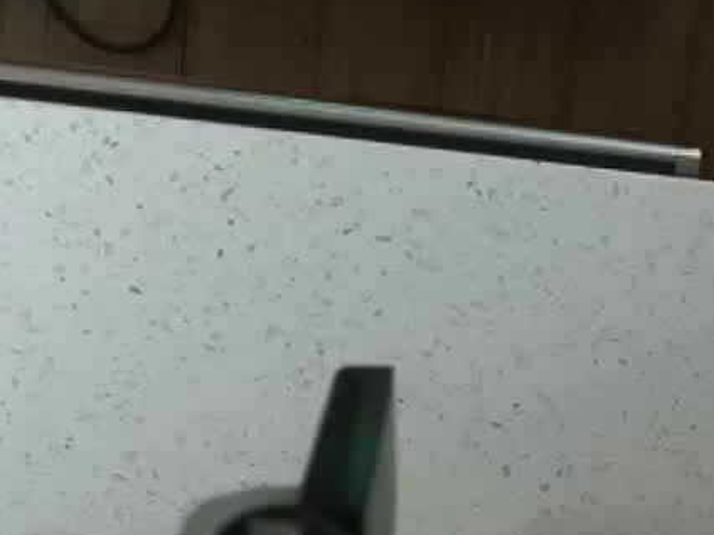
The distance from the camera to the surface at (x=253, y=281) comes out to 44.4 centimetres.
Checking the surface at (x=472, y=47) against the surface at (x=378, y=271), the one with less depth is the surface at (x=378, y=271).
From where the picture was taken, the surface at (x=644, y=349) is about 45.3 centimetres away.
